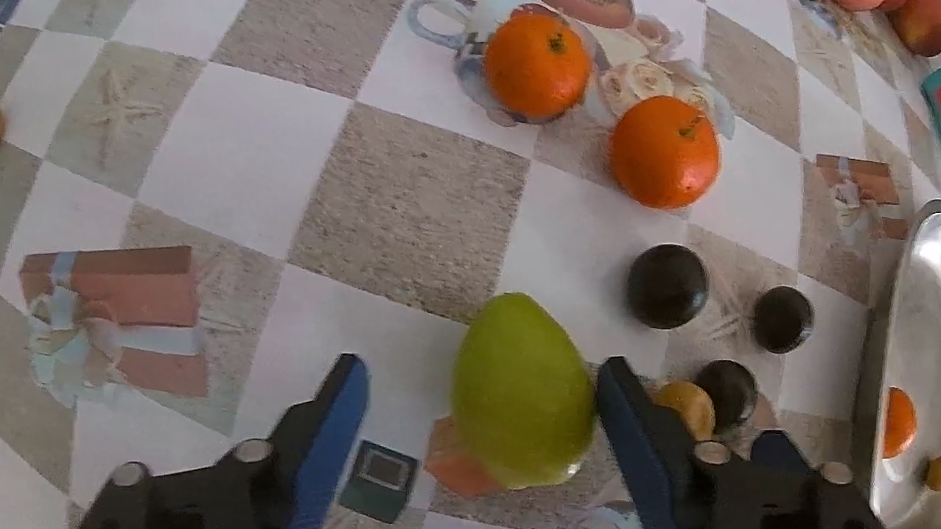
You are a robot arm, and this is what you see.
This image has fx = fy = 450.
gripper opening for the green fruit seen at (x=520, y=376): 3.7 cm.
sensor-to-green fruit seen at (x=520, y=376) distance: 10.9 cm.
